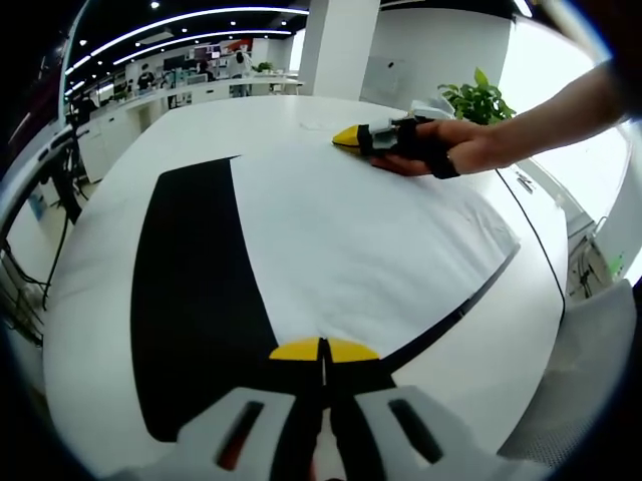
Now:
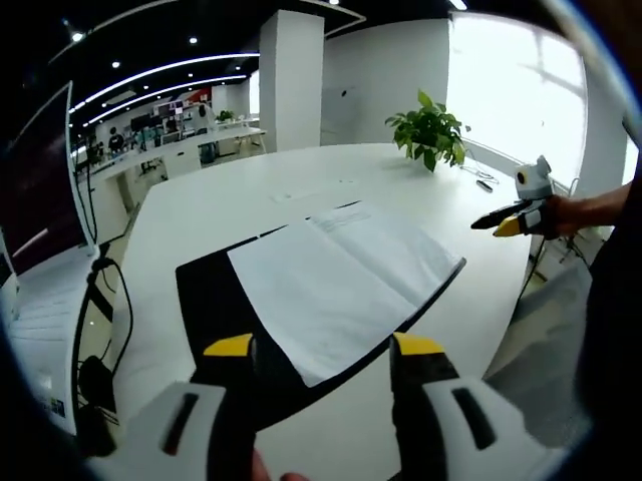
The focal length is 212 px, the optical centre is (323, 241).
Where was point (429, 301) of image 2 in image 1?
[492, 276]
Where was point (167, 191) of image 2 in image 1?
[184, 114]
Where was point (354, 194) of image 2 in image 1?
hidden
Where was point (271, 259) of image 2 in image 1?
[288, 173]
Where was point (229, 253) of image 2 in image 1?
[232, 161]
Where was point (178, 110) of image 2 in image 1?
[214, 54]
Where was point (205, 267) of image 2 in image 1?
[197, 173]
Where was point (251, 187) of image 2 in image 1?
[279, 113]
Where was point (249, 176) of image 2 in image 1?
[279, 106]
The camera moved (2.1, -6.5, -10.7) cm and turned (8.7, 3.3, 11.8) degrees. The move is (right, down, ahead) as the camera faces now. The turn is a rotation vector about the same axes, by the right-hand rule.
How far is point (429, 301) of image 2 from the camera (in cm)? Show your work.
Same point in image 1: (492, 276)
Lens distortion: too large to triangulate
Depth: about 29.5 cm
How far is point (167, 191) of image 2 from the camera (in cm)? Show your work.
Same point in image 1: (184, 114)
Lens distortion: too large to triangulate
Depth: about 66.8 cm
